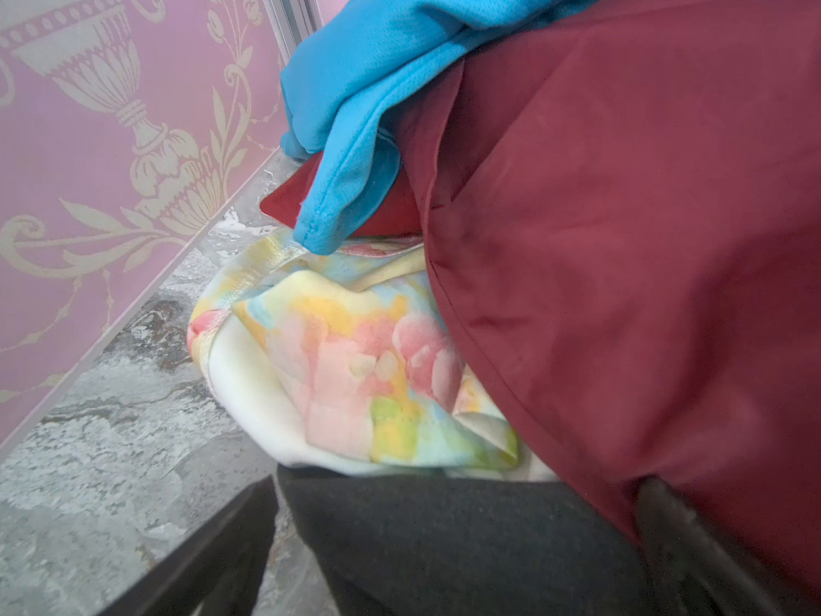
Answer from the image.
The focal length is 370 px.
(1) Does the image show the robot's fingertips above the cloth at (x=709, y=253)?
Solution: No.
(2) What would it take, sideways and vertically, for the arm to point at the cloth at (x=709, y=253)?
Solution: 2.5 inches right and 2.1 inches up.
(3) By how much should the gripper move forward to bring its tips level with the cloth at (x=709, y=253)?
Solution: 0.9 inches.
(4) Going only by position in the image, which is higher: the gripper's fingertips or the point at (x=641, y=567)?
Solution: The gripper's fingertips.
